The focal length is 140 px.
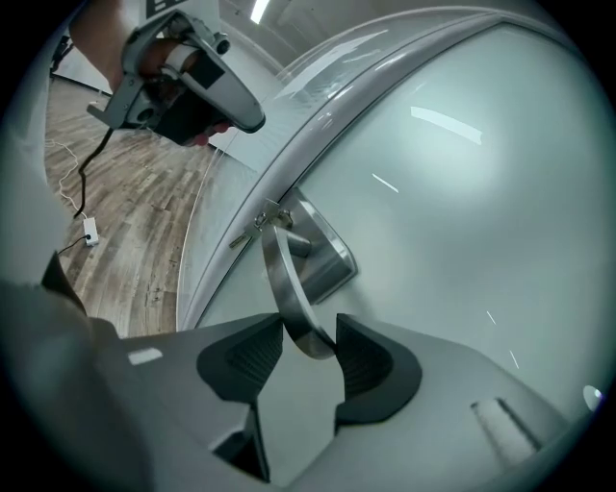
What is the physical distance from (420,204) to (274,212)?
17.7 centimetres

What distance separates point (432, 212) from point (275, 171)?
0.705ft

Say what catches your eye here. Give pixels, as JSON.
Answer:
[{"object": "curved lever", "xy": [283, 279]}]

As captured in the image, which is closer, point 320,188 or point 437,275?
point 437,275

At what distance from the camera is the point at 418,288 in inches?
4.14

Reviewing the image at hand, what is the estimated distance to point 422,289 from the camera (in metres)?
0.103

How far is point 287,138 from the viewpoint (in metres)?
0.211

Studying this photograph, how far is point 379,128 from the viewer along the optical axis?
0.551 feet

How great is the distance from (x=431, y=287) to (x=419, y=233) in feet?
0.162

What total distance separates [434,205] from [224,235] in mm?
328

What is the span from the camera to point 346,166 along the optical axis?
0.626 feet

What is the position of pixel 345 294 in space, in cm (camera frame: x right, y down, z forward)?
(3.7, 5.5, 14.8)

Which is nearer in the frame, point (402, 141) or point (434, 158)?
point (434, 158)

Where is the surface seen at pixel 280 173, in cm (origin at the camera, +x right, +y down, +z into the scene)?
(-4.7, -11.0, 21.5)

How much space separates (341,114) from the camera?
0.179 meters

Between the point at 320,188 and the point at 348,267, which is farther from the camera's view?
the point at 320,188

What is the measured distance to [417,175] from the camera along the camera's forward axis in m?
0.126

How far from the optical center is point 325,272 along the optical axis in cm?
15.7
